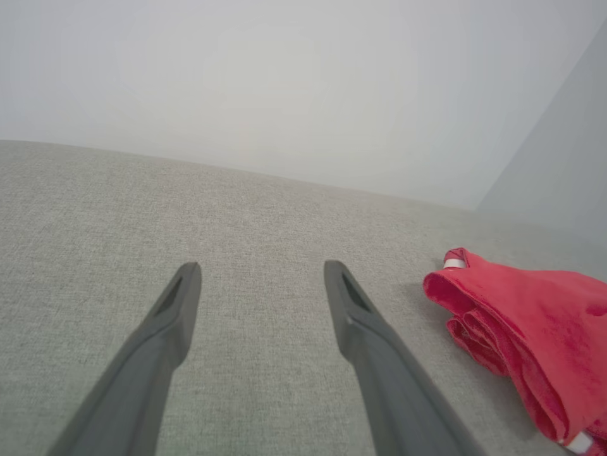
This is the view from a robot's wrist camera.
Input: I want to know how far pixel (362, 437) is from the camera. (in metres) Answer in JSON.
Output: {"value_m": 0.168}
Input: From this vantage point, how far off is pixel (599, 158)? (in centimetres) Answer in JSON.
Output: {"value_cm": 78.8}
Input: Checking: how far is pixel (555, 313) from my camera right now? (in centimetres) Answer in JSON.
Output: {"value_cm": 23.1}
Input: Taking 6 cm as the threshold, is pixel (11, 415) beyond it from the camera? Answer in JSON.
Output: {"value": true}
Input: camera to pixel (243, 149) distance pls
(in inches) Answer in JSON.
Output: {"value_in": 23.6}
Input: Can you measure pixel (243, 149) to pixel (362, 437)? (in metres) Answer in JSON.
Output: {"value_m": 0.528}
